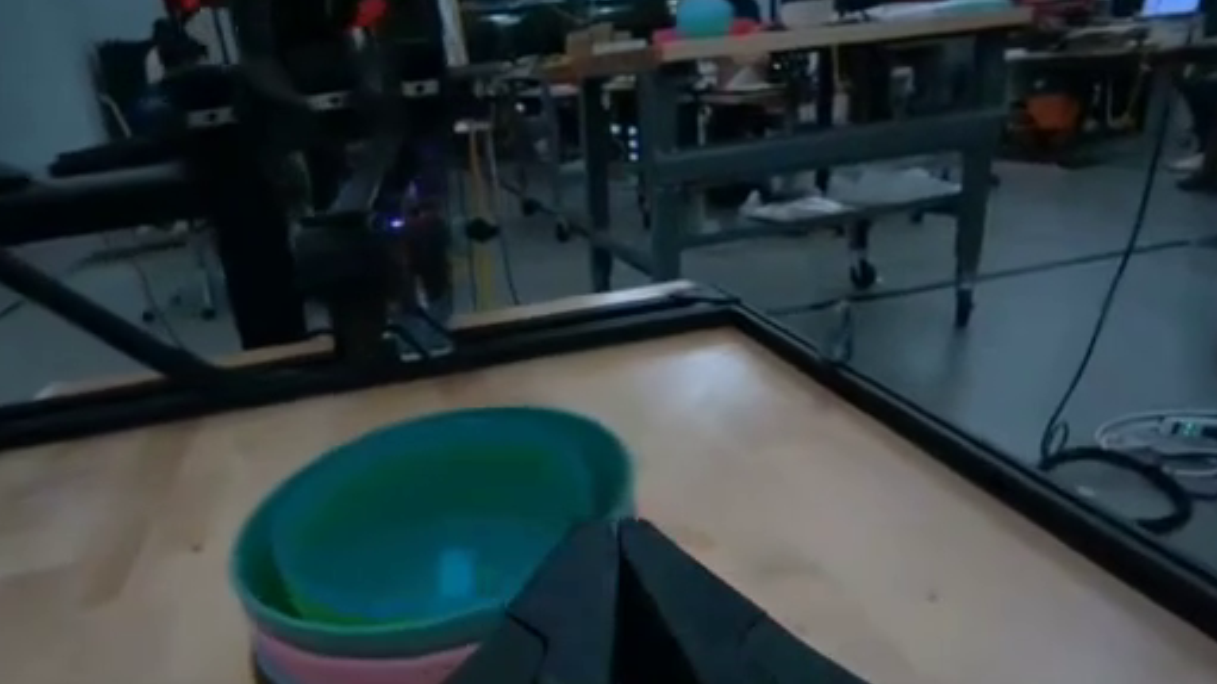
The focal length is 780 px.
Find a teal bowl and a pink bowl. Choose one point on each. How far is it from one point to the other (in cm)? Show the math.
Teal bowl: pixel (394, 544), depth: about 31.7 cm
Pink bowl: pixel (351, 680), depth: about 23.1 cm
Offset in the image plane: about 2.7 cm
Depth offset = 31.7 - 23.1 = 8.6 cm
Straight-line distance = sqrt(offset in the image plane^2 + depth offset^2) = sqrt(2.7^2 + 8.6^2) = 9.0 cm
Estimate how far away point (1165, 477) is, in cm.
170.8
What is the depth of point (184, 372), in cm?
72.5
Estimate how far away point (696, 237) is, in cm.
249.9
